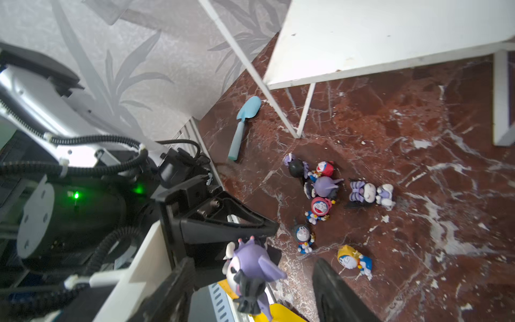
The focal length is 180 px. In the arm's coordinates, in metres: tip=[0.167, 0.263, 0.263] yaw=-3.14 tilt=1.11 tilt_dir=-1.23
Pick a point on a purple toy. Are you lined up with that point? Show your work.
Purple toy: at (249, 270)
Spot straight below the gripper: (278, 267)
Offset right in the image ≈ -0.019 m
Offset up in the image ≈ -0.001 m
Image right, in the arm's axes = (cos(yaw), sin(yaw)) = (cos(-3.14), sin(-3.14)) = (-1.000, -0.002)
Image up, in the arm's axes = (-sin(yaw), cos(yaw)) = (0.002, -1.000)
Move = offset right × image right + offset up × image up = -0.019 × (-1.000, -0.002) + (-0.001) × (0.002, -1.000) = (0.019, 0.001) m
New position = tip + move = (0.167, 0.263) + (0.019, 0.001) = (0.186, 0.264) m
Length of the move = √(0.019² + 0.001²) = 0.019 m
Lined up (within 0.02 m)? 0.019 < 0.02, so yes
